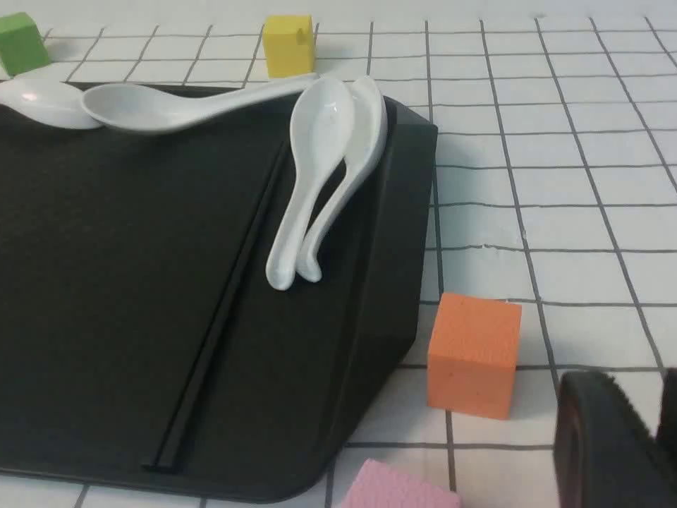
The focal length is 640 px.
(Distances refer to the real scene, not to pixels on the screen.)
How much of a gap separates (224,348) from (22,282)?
11.8cm

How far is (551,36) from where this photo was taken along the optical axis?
0.51 m

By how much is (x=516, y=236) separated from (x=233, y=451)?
0.593 ft

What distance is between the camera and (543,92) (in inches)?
17.54

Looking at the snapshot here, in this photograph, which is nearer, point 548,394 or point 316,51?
point 548,394

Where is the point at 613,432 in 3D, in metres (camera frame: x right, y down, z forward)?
(0.042, 0.027, 0.096)

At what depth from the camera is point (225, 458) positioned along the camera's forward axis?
247 millimetres

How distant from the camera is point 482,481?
23.5cm

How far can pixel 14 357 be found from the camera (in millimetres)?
292

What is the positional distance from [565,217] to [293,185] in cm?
15.4

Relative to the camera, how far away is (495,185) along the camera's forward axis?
368 mm

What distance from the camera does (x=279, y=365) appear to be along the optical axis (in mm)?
279

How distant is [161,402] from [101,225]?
5.16 inches

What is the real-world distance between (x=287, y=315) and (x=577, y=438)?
0.21 metres

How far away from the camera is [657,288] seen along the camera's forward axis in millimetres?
300

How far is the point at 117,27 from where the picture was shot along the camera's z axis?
56.2 centimetres

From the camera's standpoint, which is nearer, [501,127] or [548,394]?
[548,394]

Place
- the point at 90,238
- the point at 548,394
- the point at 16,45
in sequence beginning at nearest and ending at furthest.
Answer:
the point at 548,394, the point at 90,238, the point at 16,45

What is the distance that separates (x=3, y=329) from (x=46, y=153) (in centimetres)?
14.9

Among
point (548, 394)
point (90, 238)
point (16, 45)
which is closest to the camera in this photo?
point (548, 394)

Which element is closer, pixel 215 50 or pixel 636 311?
pixel 636 311

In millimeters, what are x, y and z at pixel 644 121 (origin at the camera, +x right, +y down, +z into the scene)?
(198, -86, 409)

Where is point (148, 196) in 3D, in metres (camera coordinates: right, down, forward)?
(-0.110, -0.033, 0.375)
